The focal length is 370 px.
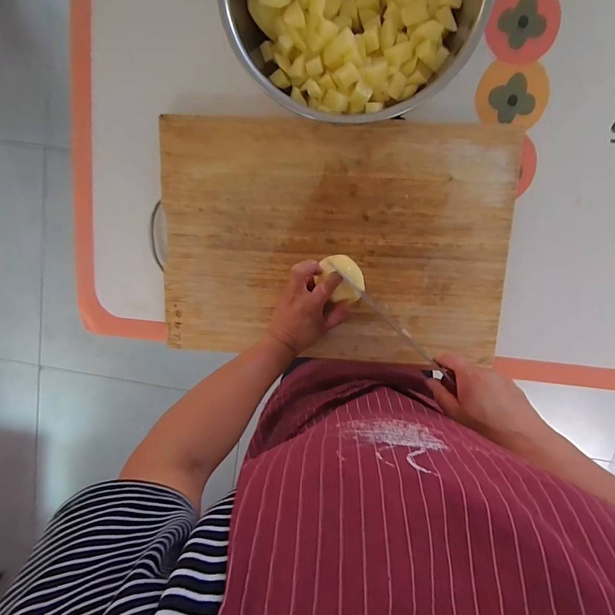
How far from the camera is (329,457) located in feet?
0.73

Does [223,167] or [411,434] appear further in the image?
[223,167]

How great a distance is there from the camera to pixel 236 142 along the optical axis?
0.52 meters

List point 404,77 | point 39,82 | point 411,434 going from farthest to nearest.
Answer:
1. point 39,82
2. point 404,77
3. point 411,434

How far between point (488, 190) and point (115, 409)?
4.914 ft

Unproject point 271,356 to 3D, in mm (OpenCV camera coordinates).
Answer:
(-46, 63, 473)

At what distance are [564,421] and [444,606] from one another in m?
1.60

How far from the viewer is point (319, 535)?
0.18 meters

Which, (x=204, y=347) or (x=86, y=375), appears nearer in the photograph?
(x=204, y=347)

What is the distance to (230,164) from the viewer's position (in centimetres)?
53.3

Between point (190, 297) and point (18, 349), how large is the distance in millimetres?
1358

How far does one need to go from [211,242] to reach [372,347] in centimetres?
28.8

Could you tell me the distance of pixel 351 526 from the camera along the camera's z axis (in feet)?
0.61

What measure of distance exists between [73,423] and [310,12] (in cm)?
158.9

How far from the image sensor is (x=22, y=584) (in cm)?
20.0

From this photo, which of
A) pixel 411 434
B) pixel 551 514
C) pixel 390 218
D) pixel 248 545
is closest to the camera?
pixel 248 545

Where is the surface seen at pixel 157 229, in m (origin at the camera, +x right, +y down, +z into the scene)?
(-0.232, -0.120, 0.568)

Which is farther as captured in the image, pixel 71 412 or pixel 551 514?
pixel 71 412

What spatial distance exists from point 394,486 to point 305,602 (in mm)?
72

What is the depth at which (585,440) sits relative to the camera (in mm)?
1454

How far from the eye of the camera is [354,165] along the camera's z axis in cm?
51.8

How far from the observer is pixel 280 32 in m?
0.46

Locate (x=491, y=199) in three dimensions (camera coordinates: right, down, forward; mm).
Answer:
(253, -148, 507)
